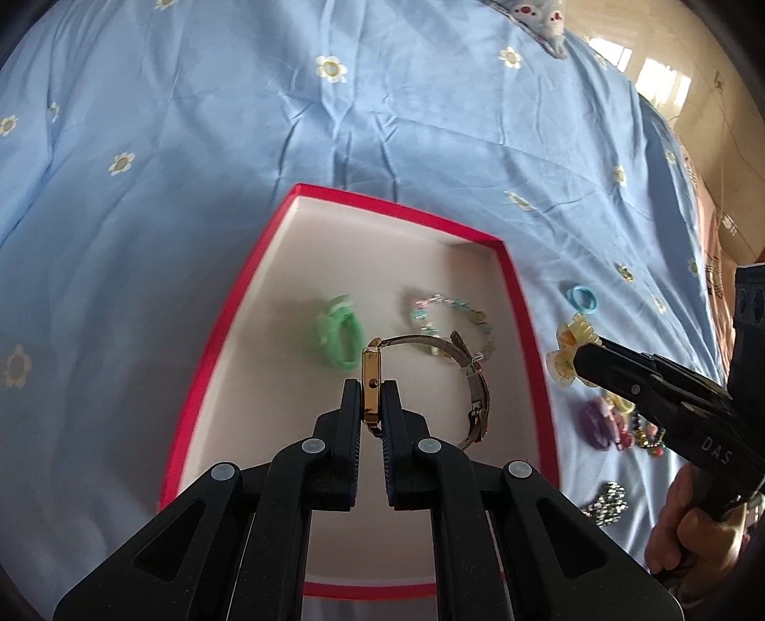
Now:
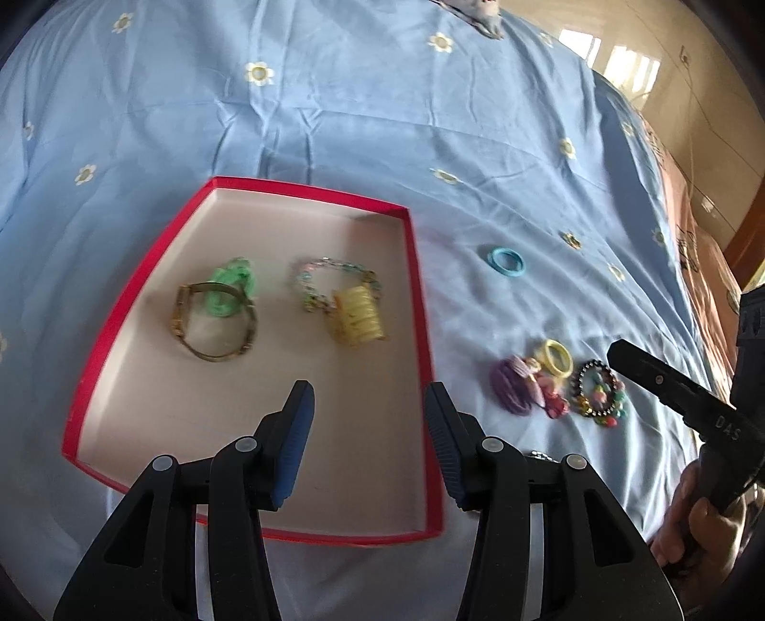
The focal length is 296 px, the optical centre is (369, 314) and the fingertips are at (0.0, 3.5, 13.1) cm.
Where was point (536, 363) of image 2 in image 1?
[610, 401]
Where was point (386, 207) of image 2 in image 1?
[481, 236]
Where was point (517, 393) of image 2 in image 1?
[600, 432]
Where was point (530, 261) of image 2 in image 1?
[600, 298]
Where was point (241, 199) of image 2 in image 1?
[325, 211]
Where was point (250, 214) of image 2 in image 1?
[341, 232]
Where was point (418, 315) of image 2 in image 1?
[531, 361]
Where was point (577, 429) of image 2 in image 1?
[636, 460]
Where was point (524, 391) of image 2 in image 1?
[605, 429]
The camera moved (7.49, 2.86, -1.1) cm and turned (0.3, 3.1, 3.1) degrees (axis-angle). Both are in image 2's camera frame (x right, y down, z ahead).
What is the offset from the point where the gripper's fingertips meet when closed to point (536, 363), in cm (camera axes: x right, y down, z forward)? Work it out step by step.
Match in image 1: (610, 401)
Lens distortion: too large to triangulate
Depth by eye ~ 21.6 cm
Right of the camera ~ 14.0 cm
Down from the camera ~ 4.1 cm
Offset = (right, down, depth) - fingertips = (14.0, 4.1, 21.6) - (0.0, 3.5, 13.1) = (14.0, 0.6, 8.5) cm
Between the fingers? no
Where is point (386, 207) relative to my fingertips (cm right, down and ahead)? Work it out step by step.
Match in image 1: (481, 236)
Lens distortion: too large to triangulate
Depth by eye ~ 28.6 cm
Right of the camera ~ 1.7 cm
Down from the camera ~ -10.9 cm
Offset = (right, down, depth) - fingertips = (1.7, -10.9, 28.6) - (0.0, 3.5, 13.1) = (1.7, -14.4, 15.5) cm
Between the fingers? no
